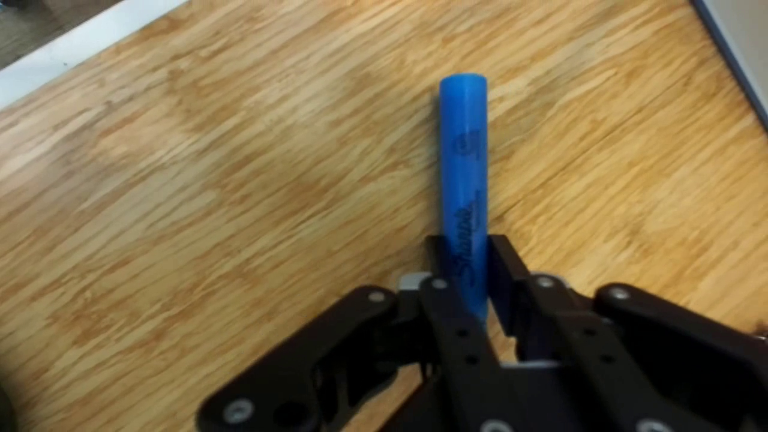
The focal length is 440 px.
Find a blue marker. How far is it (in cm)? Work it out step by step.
Pixel: (465, 86)
Endpoints: (441, 198), (487, 198)
Apparent span = 487 - 441 = 46 px
Physical span ≈ 1.6 cm
Distance = focal length · physical span / apparent span = 440 · 1.6 / 46 = 15.3 cm
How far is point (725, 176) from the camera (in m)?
0.195
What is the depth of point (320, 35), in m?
0.171
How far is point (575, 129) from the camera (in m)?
0.186
